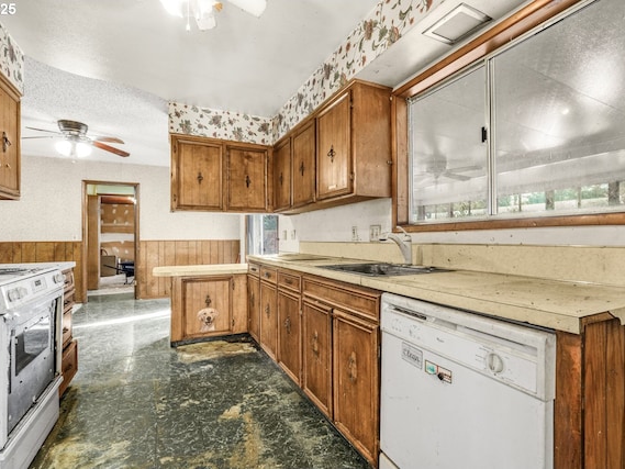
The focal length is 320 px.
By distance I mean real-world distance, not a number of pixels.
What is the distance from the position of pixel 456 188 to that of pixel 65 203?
612 cm

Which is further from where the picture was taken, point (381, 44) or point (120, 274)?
point (120, 274)

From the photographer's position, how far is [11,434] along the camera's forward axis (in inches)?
56.8

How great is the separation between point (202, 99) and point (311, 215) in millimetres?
1619

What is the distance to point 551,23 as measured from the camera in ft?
4.79

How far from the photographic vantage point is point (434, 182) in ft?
7.00

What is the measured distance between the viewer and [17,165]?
2.38 m

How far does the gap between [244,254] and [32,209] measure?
3.46 m

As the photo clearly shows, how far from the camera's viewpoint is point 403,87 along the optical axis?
2191 mm

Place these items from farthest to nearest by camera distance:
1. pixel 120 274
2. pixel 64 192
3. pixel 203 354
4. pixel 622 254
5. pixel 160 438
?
pixel 120 274 → pixel 64 192 → pixel 203 354 → pixel 160 438 → pixel 622 254

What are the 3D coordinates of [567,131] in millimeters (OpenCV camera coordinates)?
(1150, -465, 1430)

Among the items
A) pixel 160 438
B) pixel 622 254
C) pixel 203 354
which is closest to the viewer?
pixel 622 254

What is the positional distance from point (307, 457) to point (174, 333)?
2088 mm

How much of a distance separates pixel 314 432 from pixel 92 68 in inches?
123

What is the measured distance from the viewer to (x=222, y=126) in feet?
11.9

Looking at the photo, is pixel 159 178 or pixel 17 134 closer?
pixel 17 134

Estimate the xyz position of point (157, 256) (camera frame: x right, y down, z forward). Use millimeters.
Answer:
(-2833, 402, 5938)

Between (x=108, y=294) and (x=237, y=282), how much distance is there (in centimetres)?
404

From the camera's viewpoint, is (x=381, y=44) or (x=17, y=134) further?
(x=17, y=134)

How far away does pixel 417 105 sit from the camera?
7.32 ft

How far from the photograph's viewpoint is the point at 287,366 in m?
2.40

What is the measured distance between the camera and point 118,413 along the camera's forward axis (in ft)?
6.79

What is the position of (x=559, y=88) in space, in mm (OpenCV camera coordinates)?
(1136, -671, 1457)
